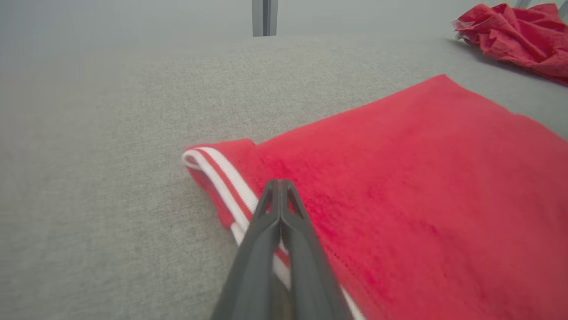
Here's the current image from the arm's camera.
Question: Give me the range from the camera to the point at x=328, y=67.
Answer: 24.0 centimetres

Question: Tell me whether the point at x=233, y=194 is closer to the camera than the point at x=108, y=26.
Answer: Yes

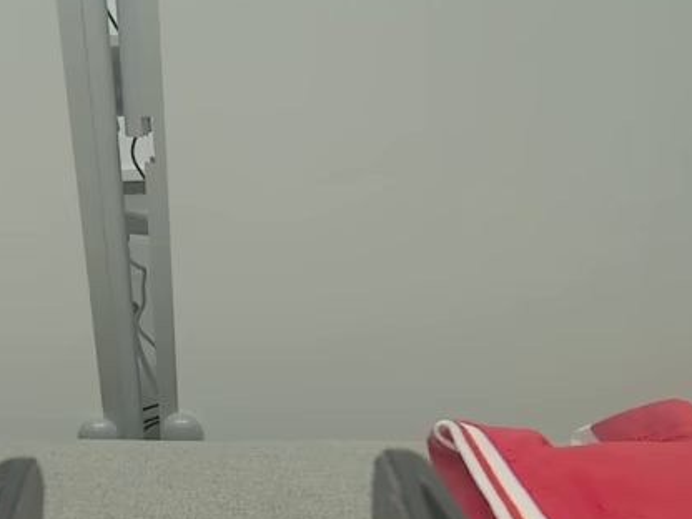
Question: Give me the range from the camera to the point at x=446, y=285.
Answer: 69.2 centimetres

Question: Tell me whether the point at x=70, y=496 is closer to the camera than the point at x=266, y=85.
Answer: Yes

